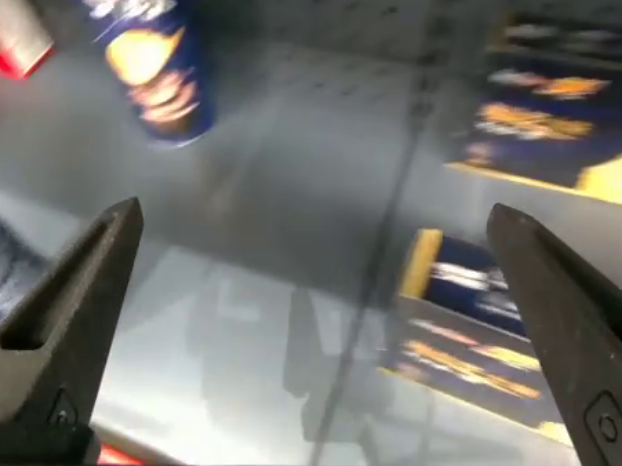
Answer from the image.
Tell me how far into the scene point (x=199, y=146) sits, measured from the camera.
a) 15 inches
b) 8 inches
a
What is the depth value of point (x=111, y=425)?
a) 10 inches
b) 19 inches
a
Give the depth of point (x=135, y=87) relative to the camera.
a) 28 inches
b) 13 inches
b
